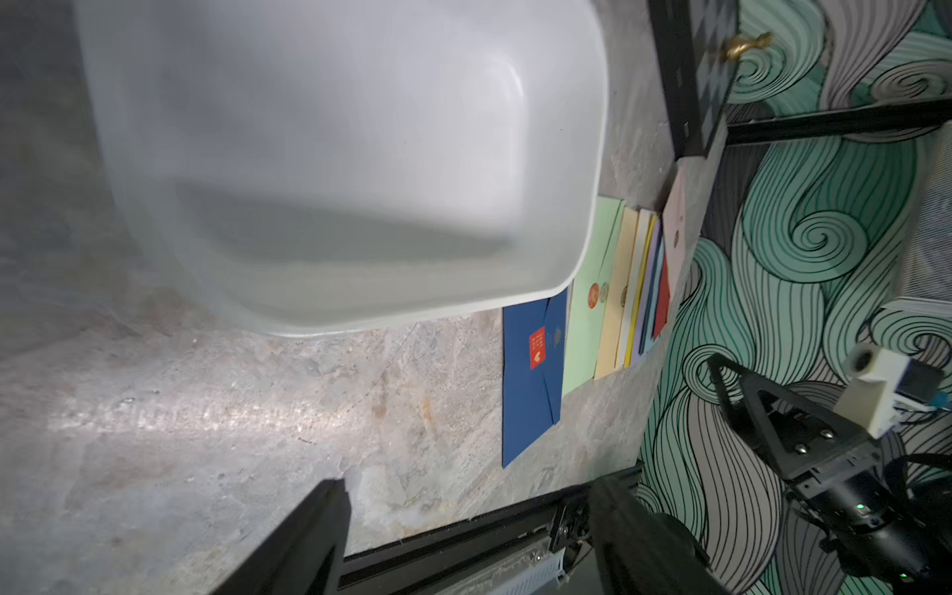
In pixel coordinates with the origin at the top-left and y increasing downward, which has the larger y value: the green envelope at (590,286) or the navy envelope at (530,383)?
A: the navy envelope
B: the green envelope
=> A: the navy envelope
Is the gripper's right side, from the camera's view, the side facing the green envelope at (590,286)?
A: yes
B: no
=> A: yes
